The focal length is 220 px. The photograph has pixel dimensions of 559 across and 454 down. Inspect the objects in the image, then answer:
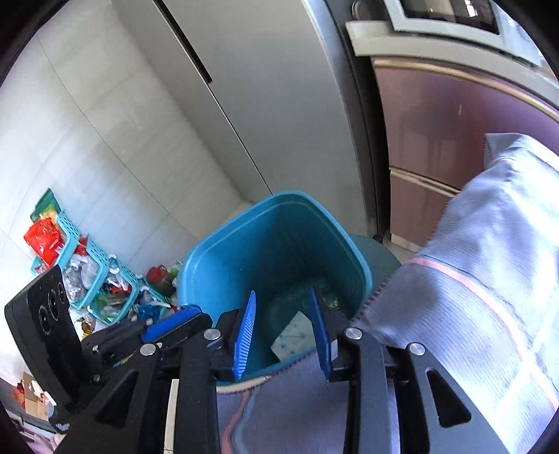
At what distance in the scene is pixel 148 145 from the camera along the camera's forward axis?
2.940 feet

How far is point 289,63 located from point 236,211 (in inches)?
45.56

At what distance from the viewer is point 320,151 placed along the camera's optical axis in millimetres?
565

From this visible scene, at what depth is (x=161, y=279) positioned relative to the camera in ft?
3.727

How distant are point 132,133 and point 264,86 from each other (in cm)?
80.5

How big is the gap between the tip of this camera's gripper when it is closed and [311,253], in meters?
0.180

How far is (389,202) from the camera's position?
0.704 meters

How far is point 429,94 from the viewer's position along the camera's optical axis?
283 mm

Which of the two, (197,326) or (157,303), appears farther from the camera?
(157,303)

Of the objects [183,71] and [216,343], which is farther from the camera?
[183,71]

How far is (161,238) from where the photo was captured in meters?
1.168

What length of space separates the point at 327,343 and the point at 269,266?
10.39 inches

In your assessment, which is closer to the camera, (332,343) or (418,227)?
(332,343)

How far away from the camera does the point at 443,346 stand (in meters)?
0.070

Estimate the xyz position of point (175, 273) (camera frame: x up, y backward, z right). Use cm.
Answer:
(-19.6, -121.7, -66.0)

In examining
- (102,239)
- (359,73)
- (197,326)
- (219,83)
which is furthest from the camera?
(102,239)

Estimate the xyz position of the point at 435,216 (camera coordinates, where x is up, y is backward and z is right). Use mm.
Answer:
(77, -523, 465)

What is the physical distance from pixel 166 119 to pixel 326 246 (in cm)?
114.0

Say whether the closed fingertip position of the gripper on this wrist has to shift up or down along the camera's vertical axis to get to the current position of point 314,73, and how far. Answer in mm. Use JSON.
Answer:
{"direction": "up", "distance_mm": 397}

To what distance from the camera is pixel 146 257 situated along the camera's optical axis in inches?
44.77

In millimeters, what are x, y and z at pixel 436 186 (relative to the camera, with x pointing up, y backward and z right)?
(150, -454, 419)

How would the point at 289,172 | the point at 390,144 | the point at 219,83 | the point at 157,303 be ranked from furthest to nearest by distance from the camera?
the point at 157,303, the point at 289,172, the point at 219,83, the point at 390,144

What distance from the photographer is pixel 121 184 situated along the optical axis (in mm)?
879

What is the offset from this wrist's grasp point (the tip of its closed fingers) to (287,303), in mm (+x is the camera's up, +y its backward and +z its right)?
(-75, -248, 11)

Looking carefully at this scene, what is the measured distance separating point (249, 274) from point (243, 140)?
0.662 m

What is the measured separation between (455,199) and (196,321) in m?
0.234

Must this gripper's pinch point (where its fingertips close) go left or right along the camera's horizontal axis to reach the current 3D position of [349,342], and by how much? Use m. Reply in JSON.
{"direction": "right", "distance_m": 0.025}
